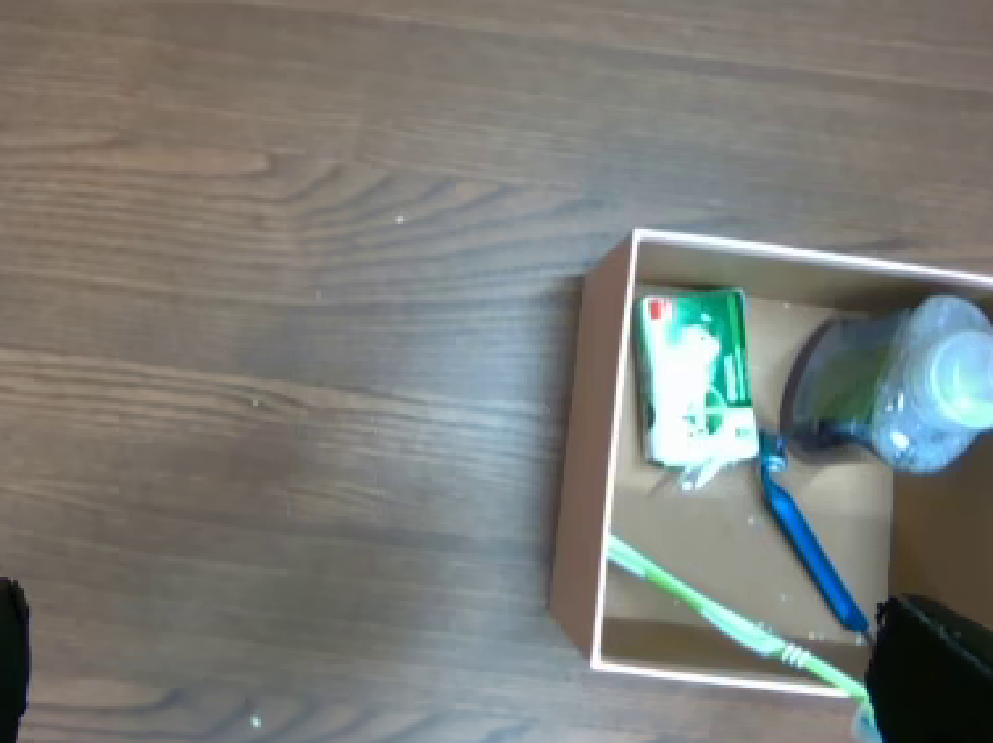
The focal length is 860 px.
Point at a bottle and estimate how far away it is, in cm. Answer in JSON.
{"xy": [910, 380], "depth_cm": 36.3}
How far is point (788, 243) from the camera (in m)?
0.483
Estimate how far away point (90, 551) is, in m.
0.436
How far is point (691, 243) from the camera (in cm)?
37.8
